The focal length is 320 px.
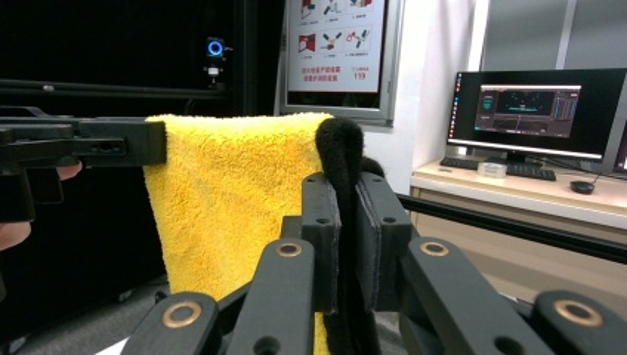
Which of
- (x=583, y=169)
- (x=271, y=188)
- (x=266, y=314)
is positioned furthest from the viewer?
(x=583, y=169)

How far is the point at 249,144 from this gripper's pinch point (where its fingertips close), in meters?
0.062

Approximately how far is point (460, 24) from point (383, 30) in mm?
495

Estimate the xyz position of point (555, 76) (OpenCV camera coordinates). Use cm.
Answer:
(100.8, -42.0, 132.6)

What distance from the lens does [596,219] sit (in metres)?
0.975

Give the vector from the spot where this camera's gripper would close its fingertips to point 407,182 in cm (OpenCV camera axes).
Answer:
(39.0, 1.7, 124.6)

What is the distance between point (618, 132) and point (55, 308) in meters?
2.362

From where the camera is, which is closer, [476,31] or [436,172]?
[436,172]

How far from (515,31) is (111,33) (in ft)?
5.844

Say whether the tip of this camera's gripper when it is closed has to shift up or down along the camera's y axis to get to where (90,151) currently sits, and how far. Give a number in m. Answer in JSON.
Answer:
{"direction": "up", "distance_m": 0.020}

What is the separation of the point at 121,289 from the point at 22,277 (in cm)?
38.9

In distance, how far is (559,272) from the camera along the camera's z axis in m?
1.099

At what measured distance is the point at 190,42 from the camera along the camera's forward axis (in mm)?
1329

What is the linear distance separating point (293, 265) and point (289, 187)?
0.254 feet

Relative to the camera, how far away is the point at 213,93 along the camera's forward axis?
1.400m

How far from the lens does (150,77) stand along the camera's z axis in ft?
4.055

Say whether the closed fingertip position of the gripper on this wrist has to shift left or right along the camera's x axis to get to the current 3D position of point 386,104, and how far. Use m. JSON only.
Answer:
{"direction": "right", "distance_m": 0.300}

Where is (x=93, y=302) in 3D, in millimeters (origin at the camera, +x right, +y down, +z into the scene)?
(-955, 547, 1390)

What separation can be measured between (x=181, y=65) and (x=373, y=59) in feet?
2.618

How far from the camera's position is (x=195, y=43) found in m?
1.349

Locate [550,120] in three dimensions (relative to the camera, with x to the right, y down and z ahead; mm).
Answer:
(1012, -241, 1356)

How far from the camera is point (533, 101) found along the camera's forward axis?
138.7 centimetres

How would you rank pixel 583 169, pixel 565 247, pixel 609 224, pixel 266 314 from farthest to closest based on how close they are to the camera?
pixel 583 169 > pixel 609 224 > pixel 565 247 > pixel 266 314

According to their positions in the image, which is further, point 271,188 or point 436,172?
point 436,172

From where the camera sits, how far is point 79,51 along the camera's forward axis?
40.96 inches

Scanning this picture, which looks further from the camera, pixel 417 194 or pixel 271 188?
pixel 417 194

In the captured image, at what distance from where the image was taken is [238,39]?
1377 millimetres
